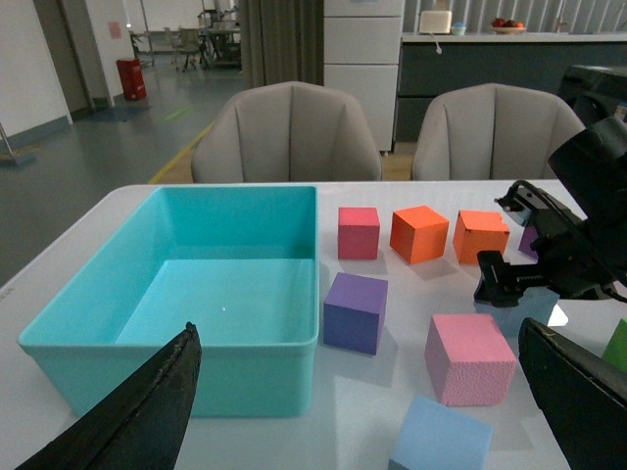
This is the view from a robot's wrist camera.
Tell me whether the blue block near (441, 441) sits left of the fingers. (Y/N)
N
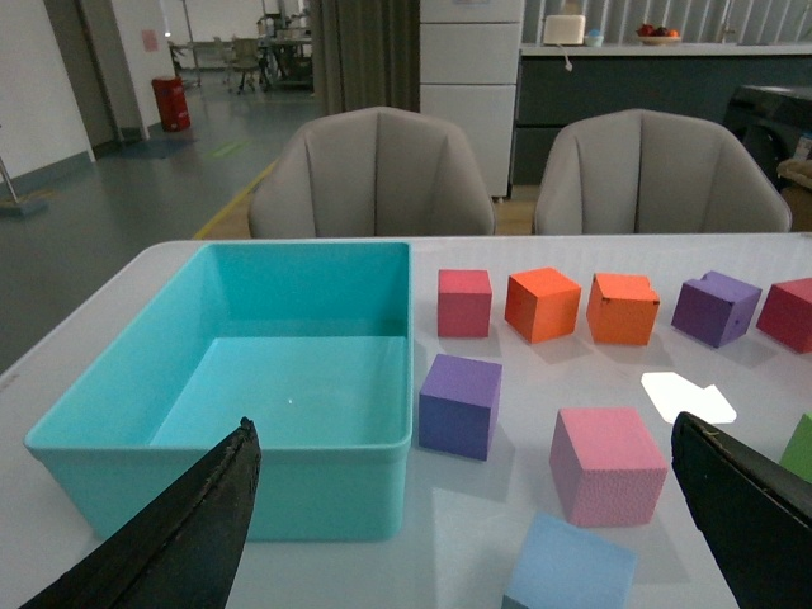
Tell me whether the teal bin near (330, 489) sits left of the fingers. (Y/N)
Y
